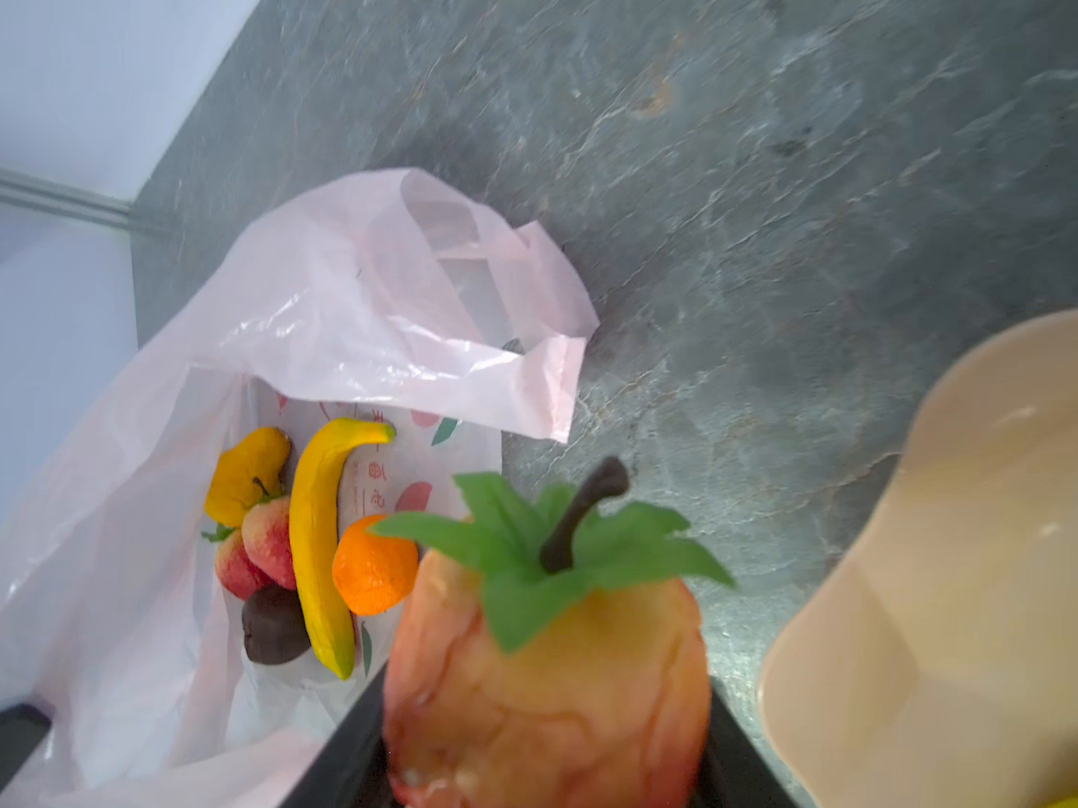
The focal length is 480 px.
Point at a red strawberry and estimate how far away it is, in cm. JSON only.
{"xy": [546, 700], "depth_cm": 6.3}
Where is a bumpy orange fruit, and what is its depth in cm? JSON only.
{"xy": [374, 563], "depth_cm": 31.2}
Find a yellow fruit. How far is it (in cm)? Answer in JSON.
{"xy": [246, 470], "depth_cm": 41.4}
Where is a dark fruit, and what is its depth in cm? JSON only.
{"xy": [272, 627], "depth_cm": 37.7}
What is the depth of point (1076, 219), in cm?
14.4
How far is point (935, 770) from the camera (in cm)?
14.7
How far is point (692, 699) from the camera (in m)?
0.069
